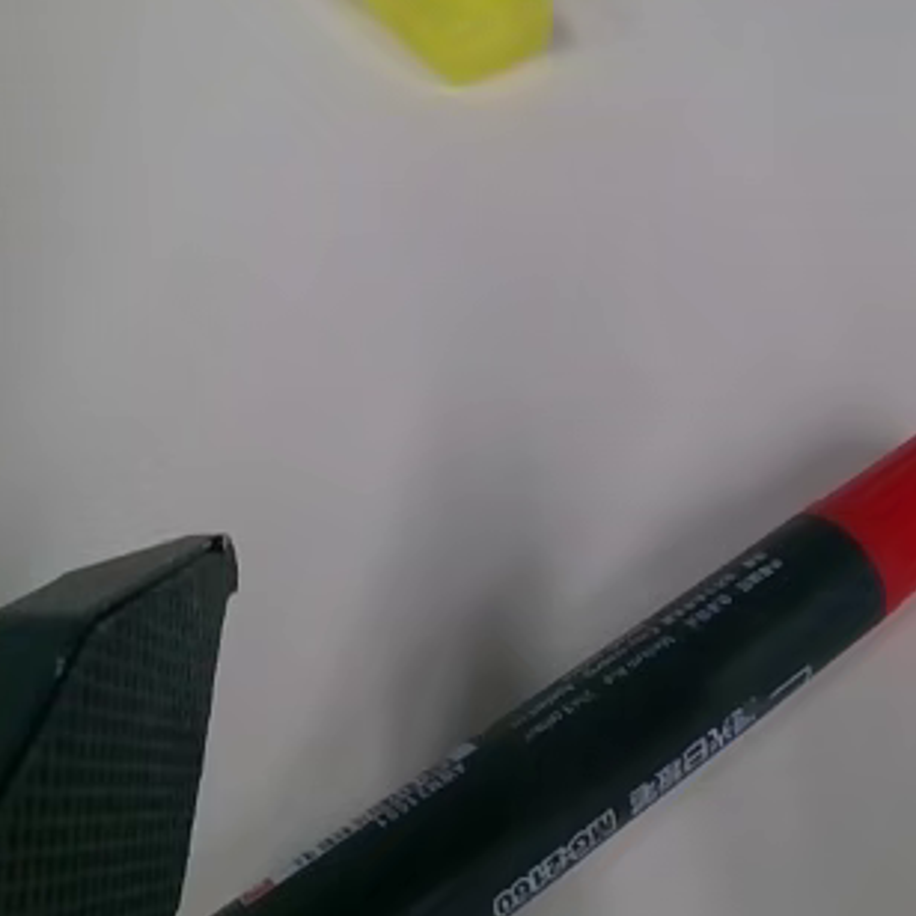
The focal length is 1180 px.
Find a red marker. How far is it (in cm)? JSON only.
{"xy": [596, 750], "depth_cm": 13.2}
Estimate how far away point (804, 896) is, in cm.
13.5
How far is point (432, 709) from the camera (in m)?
0.14
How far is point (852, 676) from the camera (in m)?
0.15
